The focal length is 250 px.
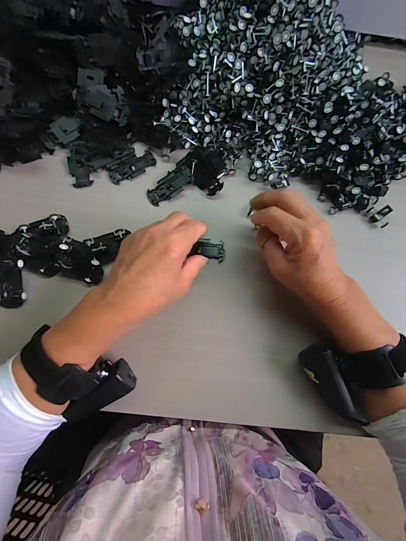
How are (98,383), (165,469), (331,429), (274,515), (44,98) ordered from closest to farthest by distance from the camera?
(274,515)
(165,469)
(98,383)
(331,429)
(44,98)

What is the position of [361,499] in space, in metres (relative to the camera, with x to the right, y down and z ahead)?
(0.593, 0.858, 0.920)

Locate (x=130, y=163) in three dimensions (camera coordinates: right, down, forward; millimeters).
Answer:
(-98, -144, 333)

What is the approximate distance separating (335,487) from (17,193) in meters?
1.417

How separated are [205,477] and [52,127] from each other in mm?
434

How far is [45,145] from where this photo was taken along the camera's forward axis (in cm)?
32.6

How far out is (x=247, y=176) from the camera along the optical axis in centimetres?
34.4

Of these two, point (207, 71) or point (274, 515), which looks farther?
point (207, 71)

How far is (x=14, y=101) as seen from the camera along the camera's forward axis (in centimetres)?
29.9

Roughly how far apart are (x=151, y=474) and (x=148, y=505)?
0.92 inches

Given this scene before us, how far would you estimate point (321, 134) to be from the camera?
32.2 cm

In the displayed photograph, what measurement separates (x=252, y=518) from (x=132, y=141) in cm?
41.9

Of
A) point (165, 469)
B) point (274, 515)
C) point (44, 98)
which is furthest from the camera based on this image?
point (44, 98)

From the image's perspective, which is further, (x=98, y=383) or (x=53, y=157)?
(x=53, y=157)

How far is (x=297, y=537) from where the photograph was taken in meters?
0.175

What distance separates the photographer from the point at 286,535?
0.172 metres

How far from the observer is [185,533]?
174 millimetres

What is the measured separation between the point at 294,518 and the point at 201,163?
0.362 meters

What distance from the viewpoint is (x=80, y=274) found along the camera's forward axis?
290 mm

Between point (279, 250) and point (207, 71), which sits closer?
point (279, 250)

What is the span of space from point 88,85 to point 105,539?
1.461 feet

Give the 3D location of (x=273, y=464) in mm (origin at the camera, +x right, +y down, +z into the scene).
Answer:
(66, 181, 229)

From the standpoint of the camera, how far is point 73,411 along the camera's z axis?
0.250 metres
